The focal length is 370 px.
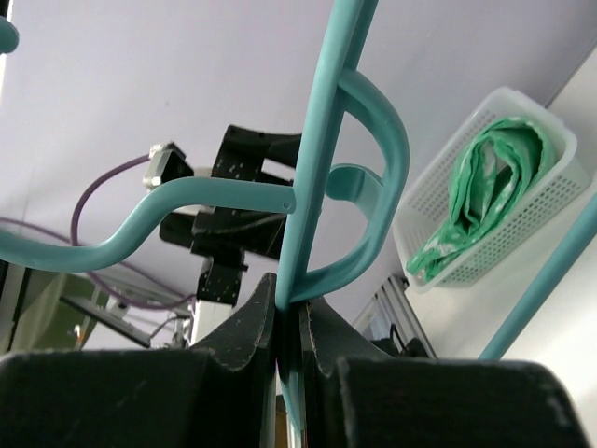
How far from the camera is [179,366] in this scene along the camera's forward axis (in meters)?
0.03

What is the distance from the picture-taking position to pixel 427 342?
2.400 ft

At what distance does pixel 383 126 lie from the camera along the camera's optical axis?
0.09 m

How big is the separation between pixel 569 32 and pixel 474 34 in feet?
0.61

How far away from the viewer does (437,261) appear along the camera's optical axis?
24.66 inches

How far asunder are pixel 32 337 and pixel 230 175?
4.94 metres

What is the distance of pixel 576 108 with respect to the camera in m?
0.62

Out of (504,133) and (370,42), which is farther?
(370,42)

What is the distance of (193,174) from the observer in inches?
16.26

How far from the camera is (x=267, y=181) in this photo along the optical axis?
16.24 inches

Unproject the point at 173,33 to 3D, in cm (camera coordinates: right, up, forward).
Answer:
(-22.1, 34.2, 63.9)

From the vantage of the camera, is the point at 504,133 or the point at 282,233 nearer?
the point at 282,233

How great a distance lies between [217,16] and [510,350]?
73.5 centimetres

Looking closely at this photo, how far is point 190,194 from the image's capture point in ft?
0.32

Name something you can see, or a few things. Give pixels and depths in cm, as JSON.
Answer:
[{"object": "green trousers", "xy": [484, 187], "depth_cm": 53.9}, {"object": "basket", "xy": [551, 160], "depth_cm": 49.3}]

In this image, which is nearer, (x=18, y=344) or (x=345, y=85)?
(x=345, y=85)

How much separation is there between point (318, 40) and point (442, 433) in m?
0.73

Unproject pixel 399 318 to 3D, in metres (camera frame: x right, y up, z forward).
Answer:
(0.231, -0.209, 0.833)
